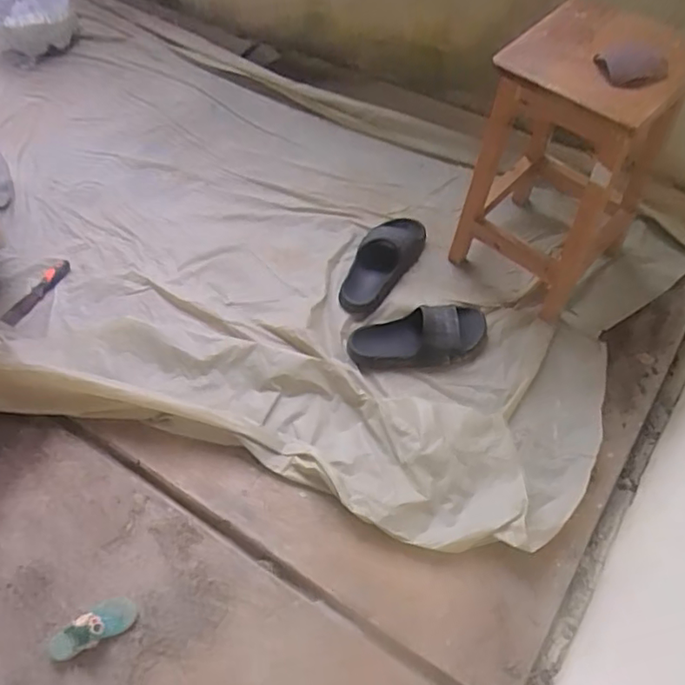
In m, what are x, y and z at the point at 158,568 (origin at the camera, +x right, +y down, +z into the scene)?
(-0.341, 0.421, 1.051)

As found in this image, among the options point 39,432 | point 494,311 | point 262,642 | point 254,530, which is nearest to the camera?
point 262,642

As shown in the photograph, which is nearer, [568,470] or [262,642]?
[262,642]

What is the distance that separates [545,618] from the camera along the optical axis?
37.80 inches

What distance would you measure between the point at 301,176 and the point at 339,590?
112.4 centimetres

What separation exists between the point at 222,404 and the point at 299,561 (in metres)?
0.374

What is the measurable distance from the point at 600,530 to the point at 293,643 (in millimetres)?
619

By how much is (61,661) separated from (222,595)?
0.955ft

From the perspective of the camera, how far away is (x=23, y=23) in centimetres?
193.9

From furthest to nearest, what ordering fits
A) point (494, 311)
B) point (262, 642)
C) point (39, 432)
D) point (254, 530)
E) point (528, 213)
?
point (528, 213) > point (494, 311) > point (39, 432) > point (254, 530) > point (262, 642)

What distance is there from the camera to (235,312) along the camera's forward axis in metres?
1.387

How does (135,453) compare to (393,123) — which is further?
(393,123)

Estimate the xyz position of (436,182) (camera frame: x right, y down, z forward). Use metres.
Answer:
(0.258, -0.428, 1.603)

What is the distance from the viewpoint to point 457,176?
1618 mm

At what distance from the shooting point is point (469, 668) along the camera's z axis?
930mm

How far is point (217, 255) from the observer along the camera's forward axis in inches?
58.69

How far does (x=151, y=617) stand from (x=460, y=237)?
1027mm

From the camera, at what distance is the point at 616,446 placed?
1151 mm

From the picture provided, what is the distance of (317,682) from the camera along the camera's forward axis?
94.8 centimetres

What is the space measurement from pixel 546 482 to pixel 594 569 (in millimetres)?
180

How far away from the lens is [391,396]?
4.013ft

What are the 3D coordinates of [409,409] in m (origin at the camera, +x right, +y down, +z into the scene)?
(0.139, 0.138, 1.174)

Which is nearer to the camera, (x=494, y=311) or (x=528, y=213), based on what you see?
(x=494, y=311)
